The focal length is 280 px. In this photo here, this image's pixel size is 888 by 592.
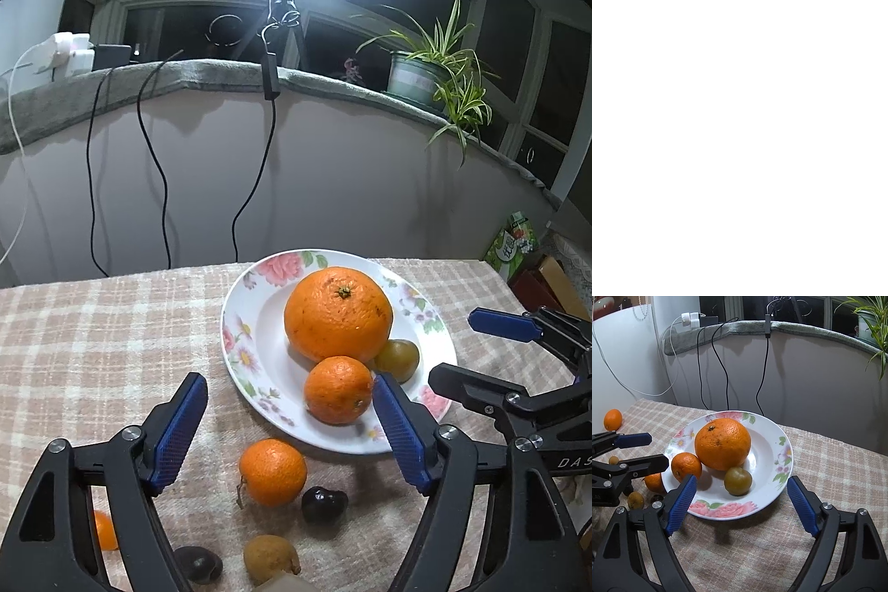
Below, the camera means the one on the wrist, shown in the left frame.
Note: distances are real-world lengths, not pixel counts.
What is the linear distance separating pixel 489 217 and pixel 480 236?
65 millimetres

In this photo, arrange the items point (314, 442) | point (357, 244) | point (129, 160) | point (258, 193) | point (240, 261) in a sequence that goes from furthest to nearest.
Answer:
point (357, 244) → point (240, 261) → point (258, 193) → point (129, 160) → point (314, 442)

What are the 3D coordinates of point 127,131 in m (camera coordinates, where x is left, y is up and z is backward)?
(0.214, 0.214, -0.268)

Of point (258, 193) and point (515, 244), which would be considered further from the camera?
point (515, 244)

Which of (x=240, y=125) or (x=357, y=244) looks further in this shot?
(x=357, y=244)

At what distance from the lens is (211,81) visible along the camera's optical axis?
25.5 cm

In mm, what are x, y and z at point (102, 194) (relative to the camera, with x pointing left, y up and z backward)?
(276, 147, -312)

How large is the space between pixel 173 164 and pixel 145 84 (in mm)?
127

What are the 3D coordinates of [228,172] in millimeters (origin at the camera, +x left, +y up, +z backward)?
(95, 177, -366)

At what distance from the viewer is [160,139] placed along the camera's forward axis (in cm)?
29.3

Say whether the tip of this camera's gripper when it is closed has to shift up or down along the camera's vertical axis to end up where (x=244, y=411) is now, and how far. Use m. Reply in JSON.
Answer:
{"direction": "down", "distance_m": 0.035}

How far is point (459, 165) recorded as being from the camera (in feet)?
1.53

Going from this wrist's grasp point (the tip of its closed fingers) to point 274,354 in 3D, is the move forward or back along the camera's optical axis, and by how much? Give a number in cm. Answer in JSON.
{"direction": "forward", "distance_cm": 6.0}

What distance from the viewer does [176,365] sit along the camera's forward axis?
177mm

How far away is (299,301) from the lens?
0.17 metres

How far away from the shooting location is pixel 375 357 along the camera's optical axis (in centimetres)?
19.0

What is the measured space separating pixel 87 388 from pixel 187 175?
0.31m

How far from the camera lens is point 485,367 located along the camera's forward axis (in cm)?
22.9

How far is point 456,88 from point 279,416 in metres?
0.48

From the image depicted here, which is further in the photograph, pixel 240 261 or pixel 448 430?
pixel 240 261

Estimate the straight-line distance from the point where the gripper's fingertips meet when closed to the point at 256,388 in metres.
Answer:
0.03

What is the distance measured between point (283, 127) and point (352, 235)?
25.4 cm

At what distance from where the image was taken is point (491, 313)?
0.17m

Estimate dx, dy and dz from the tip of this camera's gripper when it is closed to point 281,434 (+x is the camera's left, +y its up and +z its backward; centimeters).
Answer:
(0.6, -4.7, -2.8)

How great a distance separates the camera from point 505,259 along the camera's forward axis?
651 mm

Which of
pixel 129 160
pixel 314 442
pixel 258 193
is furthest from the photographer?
pixel 258 193

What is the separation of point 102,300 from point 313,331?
0.18m
